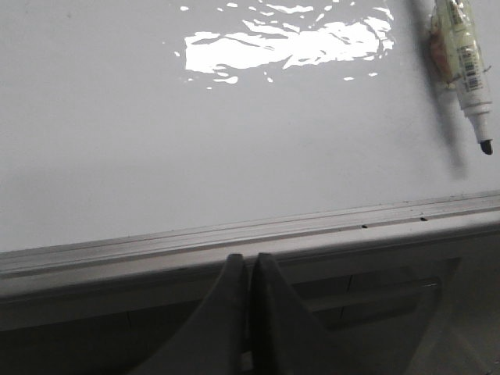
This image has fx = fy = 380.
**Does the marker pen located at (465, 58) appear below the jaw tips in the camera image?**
No.

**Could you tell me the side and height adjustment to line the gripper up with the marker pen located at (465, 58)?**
0.121m to the right and 0.055m up should do it.

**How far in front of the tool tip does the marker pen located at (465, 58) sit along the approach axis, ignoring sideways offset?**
That'd be 0.126m.

